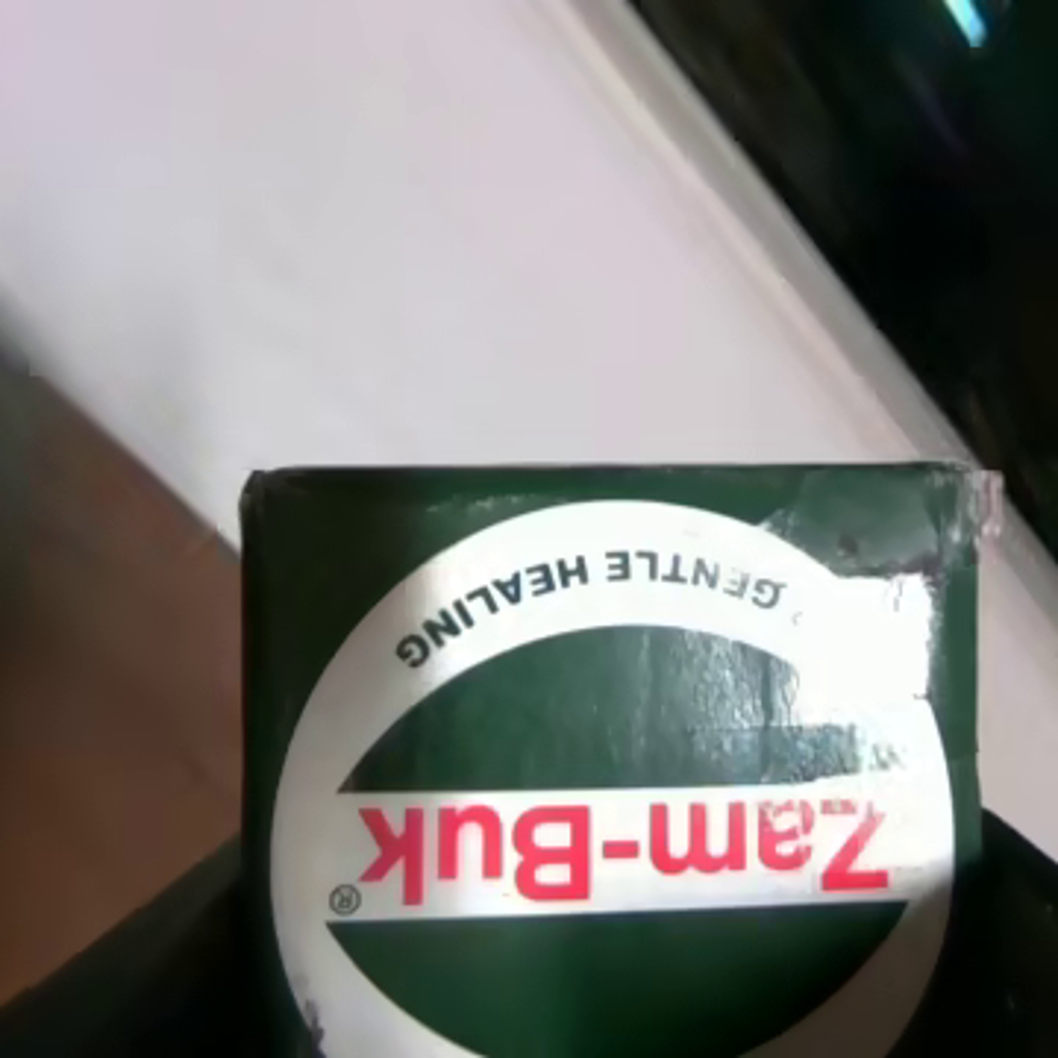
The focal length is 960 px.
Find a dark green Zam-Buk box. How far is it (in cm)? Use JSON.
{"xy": [609, 733], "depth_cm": 7.4}
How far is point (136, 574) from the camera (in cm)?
53.2
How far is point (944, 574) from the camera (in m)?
0.077
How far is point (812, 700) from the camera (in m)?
0.076
